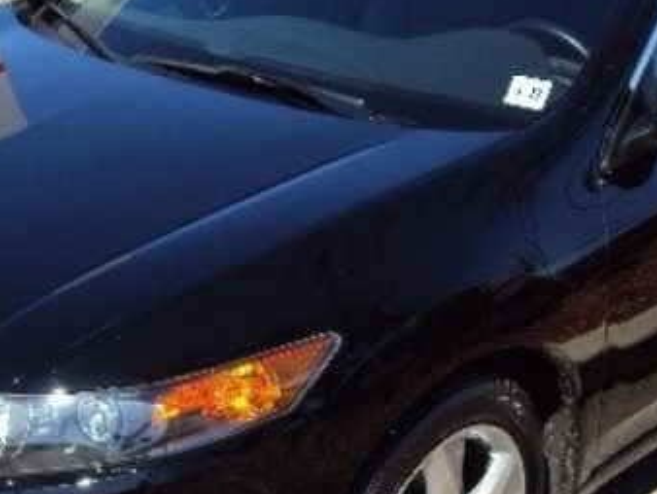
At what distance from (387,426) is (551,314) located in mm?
548

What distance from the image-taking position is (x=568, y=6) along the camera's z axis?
160 inches

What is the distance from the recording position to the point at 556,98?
383 centimetres

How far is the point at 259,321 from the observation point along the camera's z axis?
3.08m

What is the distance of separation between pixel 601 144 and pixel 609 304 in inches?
14.1

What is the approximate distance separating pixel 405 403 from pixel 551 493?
0.77 meters

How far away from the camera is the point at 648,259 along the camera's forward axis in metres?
3.86

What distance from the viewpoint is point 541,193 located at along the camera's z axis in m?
3.62

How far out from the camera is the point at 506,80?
392cm

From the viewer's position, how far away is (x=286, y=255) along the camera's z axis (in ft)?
10.6

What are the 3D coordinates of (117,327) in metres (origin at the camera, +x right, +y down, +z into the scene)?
(-0.38, 0.14, 3.01)

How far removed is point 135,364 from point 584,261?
1.15m

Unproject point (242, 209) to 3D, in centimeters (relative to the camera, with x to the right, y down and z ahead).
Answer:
(-17, -8, 338)

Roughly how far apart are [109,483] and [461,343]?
0.81 m

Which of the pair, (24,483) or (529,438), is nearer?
(24,483)

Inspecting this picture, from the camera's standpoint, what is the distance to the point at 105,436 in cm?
292

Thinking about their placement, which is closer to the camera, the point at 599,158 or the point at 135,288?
the point at 135,288

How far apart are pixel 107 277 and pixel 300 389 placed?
422 mm

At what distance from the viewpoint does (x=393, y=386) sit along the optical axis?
126 inches

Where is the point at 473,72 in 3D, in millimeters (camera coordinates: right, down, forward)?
(339, -406, 3960)
